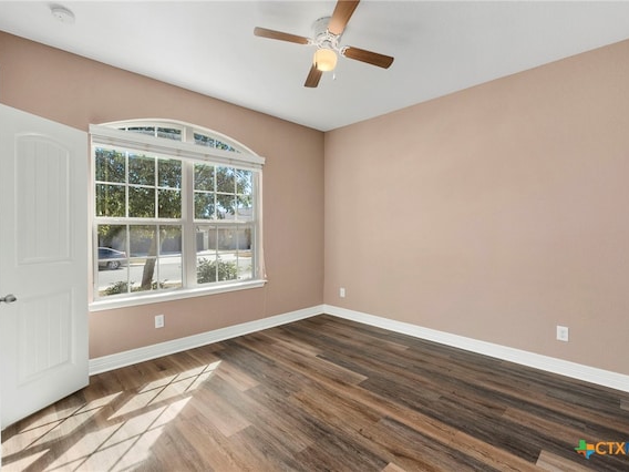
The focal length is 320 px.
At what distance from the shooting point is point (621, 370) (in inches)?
100

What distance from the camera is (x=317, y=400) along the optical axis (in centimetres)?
241

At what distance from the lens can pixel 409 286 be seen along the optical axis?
3.91 metres

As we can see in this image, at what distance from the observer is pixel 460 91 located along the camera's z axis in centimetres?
342

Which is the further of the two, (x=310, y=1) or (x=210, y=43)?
(x=210, y=43)

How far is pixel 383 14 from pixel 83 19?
2.14 metres

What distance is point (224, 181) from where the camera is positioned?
3851 mm

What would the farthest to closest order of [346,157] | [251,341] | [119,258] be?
[346,157], [251,341], [119,258]

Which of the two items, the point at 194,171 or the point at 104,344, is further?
the point at 194,171

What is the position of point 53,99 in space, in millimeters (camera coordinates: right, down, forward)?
(-2150, -1127, 2634)

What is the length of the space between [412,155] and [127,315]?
11.6 ft

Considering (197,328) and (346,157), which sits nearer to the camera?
(197,328)

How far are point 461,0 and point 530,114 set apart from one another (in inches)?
56.7

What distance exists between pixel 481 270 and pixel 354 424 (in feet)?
6.85

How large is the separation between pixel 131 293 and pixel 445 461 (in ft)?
9.73

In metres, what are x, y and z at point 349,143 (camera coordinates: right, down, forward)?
(0.50, -1.33, 4.57)

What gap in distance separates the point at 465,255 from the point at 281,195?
7.84ft

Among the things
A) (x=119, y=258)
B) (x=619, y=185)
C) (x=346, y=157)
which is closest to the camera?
(x=619, y=185)

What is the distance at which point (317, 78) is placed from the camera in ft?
8.30

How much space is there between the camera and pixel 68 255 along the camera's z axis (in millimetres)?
2432

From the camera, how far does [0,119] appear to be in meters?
2.00

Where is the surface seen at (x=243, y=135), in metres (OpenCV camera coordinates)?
(-0.88, -1.23, 3.91)

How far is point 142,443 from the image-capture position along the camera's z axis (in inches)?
76.0
